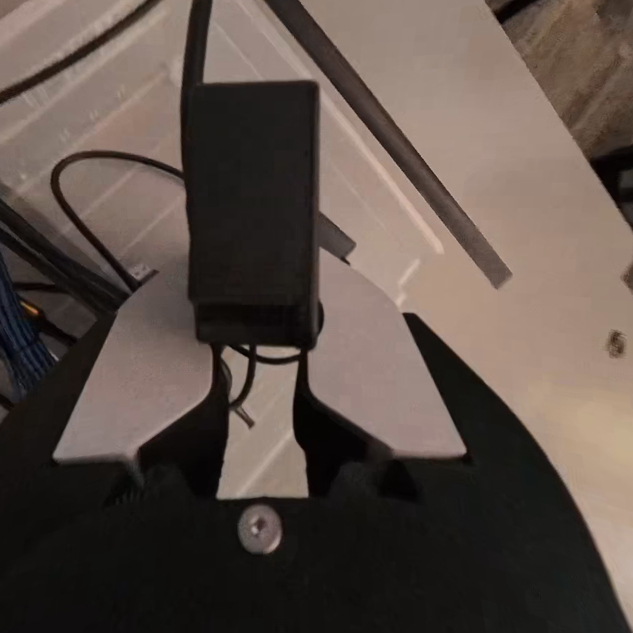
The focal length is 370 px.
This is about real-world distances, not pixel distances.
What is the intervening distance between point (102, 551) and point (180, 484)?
0.043ft

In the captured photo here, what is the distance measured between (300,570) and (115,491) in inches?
1.23

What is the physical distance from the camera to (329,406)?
7.4cm

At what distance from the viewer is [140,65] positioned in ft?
0.659

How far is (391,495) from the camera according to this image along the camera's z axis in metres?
0.073

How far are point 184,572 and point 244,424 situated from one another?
172 millimetres

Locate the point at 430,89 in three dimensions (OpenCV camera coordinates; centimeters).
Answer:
(9.8, -20.2, 32.2)

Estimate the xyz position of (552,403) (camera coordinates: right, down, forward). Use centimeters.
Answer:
(24.8, 8.7, 46.2)

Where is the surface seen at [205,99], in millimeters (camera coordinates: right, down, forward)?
(-18, -36, 55)

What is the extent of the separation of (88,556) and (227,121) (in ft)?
0.213

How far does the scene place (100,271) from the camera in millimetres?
227

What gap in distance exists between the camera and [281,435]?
19.7cm

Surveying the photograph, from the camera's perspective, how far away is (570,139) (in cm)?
40.3

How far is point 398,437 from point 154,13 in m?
0.233

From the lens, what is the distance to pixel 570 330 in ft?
1.443

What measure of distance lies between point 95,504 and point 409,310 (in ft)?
1.022

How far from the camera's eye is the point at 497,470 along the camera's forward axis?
69 millimetres

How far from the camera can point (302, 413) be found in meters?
0.078
